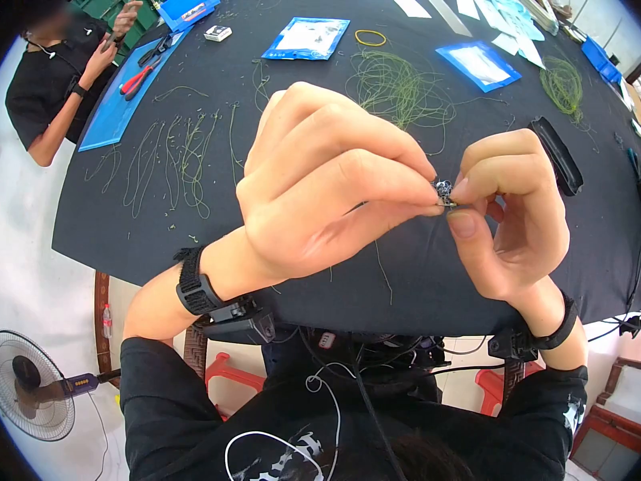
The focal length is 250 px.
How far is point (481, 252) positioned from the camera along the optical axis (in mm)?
92

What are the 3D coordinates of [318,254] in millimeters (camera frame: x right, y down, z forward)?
(-1, 7, 114)

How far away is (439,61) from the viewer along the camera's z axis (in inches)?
9.67

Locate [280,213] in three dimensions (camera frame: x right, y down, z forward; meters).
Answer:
(-0.013, -0.009, 0.080)

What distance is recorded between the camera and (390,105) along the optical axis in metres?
0.242

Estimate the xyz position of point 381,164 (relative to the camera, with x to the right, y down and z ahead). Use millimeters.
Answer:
(19, -24, 72)

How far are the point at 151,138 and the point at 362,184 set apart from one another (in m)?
0.373

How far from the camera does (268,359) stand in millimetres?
489

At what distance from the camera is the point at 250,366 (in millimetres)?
916

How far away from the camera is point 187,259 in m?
0.179

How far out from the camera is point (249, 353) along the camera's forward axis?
1.019m

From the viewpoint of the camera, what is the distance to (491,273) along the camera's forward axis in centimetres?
9.5

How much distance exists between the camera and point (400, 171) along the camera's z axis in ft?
0.250
